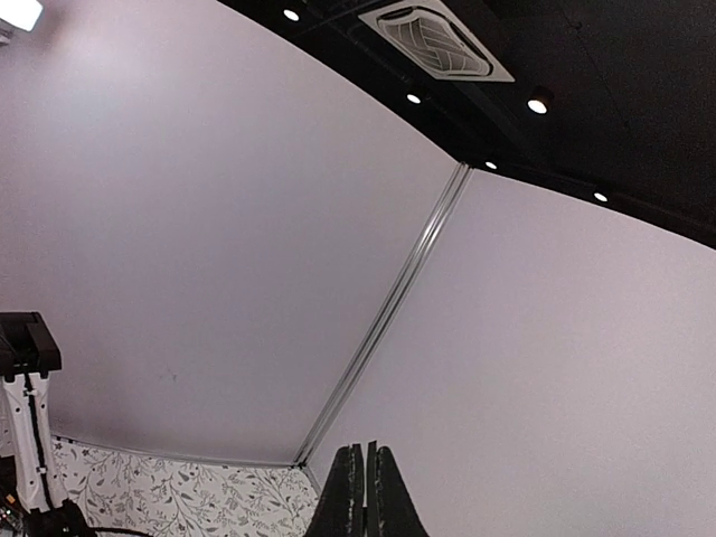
camera to the spot at (252, 57) distance pls
Use millimeters. A rough figure will do. Write numbers in words.
Six hundred six millimetres

Is the spot at (220, 25) more distant from the camera than 1000 millimetres?
No

Which is at less depth: the spot at (88, 121) or the spot at (232, 316)?
The spot at (88, 121)

